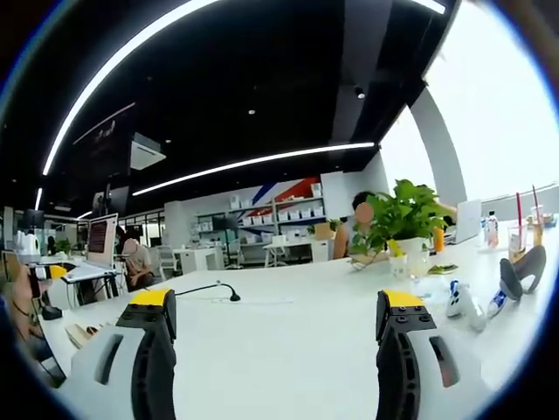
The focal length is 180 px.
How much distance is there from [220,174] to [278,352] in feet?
16.330

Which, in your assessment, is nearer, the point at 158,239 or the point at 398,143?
the point at 398,143

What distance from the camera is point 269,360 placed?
0.789ft

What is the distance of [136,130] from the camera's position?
6.986ft

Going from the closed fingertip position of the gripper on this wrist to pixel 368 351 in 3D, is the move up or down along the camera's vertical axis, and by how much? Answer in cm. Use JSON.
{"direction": "down", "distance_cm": 18.3}

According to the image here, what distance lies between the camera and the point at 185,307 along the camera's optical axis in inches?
19.81

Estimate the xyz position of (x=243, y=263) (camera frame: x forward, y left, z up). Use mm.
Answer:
(4781, 925, -1457)

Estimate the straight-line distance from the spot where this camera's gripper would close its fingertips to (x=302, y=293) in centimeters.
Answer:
53.2

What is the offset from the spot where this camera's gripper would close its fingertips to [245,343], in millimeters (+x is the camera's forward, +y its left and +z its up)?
(177, 77, -221)

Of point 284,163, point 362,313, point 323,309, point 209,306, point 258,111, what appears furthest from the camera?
point 284,163

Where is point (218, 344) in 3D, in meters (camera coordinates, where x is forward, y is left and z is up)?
(0.298, 0.124, -0.283)

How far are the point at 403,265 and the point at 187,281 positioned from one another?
104.3 centimetres

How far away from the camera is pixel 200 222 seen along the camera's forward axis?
5393mm

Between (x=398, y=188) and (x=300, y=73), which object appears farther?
(x=300, y=73)

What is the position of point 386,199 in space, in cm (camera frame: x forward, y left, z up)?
(67.3, -45.5, 4.2)

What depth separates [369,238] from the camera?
2.272ft

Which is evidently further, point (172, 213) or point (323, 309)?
point (172, 213)

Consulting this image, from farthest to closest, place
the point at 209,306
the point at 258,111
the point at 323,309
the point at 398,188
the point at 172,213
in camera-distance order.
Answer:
the point at 172,213 > the point at 258,111 > the point at 398,188 > the point at 209,306 > the point at 323,309

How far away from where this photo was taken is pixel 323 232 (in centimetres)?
292.6

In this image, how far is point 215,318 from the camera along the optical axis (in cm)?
43.1

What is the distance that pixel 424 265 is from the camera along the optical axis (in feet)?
1.518

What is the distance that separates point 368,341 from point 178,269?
3.753 meters

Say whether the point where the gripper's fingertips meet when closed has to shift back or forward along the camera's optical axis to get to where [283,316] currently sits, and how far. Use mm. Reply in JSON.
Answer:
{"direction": "forward", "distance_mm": 304}

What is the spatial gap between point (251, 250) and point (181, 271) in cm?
222.0

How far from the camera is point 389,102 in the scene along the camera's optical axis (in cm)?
228.3

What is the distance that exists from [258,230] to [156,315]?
513.6cm

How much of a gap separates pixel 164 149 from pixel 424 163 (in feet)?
14.393
